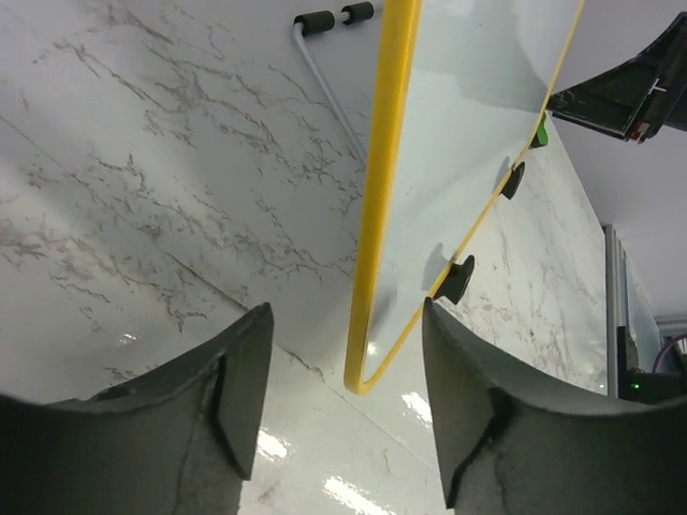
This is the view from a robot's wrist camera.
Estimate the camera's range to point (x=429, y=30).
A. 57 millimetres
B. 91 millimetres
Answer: B. 91 millimetres
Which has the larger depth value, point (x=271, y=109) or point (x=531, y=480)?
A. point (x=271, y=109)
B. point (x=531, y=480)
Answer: A. point (x=271, y=109)
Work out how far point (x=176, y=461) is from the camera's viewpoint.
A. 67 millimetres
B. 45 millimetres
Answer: A. 67 millimetres
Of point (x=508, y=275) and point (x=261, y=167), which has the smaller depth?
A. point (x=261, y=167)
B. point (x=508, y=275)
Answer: A. point (x=261, y=167)
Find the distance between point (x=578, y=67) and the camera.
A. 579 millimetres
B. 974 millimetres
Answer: A. 579 millimetres
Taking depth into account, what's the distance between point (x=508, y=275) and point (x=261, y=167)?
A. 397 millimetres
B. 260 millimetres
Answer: B. 260 millimetres
